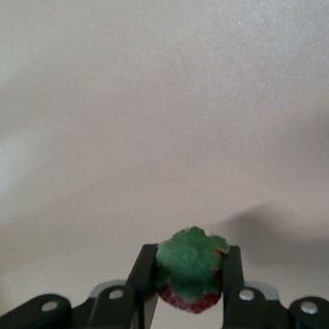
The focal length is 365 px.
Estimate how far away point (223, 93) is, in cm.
18.7
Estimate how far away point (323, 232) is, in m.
0.179
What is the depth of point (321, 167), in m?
0.173
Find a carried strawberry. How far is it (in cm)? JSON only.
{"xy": [191, 271], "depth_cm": 13.9}
